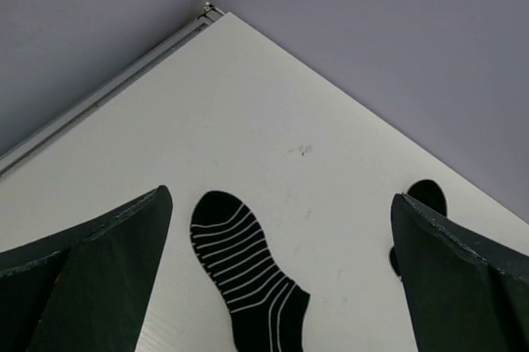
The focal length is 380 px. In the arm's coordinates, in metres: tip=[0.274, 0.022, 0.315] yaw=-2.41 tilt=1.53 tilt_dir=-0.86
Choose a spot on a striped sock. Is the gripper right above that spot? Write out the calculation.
Striped sock: pixel (265, 303)
Where the gripper would land: (154, 342)
Offset right in the picture ≈ 0.111 m
Offset up in the picture ≈ 0.050 m
Picture right, in the arm's axes = (cos(yaw), sin(yaw)) = (cos(-2.41), sin(-2.41)) = (-0.744, -0.668)
Picture up, in the arm's axes = (-sin(yaw), cos(yaw)) = (0.668, -0.744)
Move = offset right * picture right + offset up * picture up = 0.111 * (-0.744, -0.668) + 0.050 * (0.668, -0.744) = (-0.049, -0.111) m
Target = tip + move = (0.274, 0.022) + (-0.049, -0.111) = (0.225, -0.089) m
Distance to move = sqrt((-0.049)^2 + (-0.111)^2) = 0.121 m
Lined up (within 0.02 m)? 0.121 >= 0.02, so no
